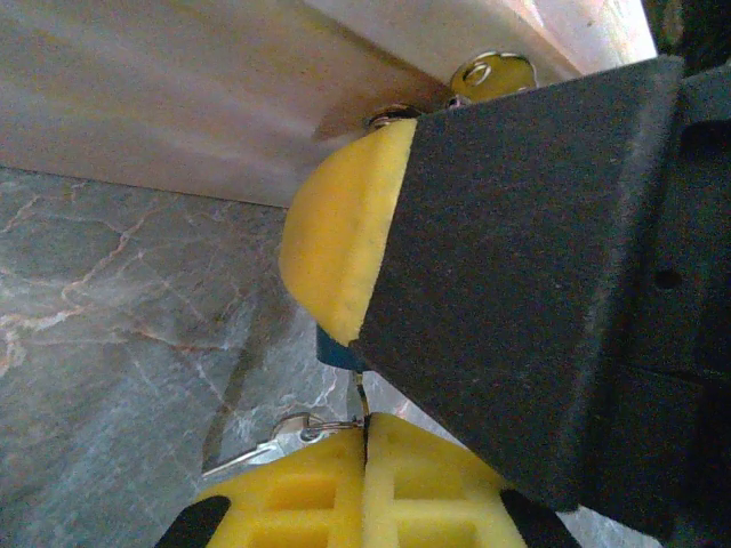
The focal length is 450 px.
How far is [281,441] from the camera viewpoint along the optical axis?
0.389 ft

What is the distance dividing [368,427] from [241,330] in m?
0.050

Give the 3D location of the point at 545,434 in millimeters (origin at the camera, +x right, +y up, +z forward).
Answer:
(21, -18, 50)

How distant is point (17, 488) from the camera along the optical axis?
0.080m

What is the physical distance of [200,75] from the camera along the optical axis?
0.240ft

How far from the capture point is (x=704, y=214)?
0.155ft

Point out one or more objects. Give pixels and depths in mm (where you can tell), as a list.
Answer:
- key [292,429]: 122 mm
- blue padlock [334,348]

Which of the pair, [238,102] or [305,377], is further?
[305,377]

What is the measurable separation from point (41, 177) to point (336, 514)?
91mm

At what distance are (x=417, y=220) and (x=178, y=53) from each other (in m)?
0.044

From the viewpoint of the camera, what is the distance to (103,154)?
0.302 ft

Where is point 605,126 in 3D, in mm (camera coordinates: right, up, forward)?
(28, 17, 51)

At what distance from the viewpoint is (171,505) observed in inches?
3.82

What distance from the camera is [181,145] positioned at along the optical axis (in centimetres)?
9.3

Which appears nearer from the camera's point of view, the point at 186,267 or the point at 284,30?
the point at 284,30

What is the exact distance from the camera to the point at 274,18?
6.3 centimetres

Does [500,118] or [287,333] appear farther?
[287,333]
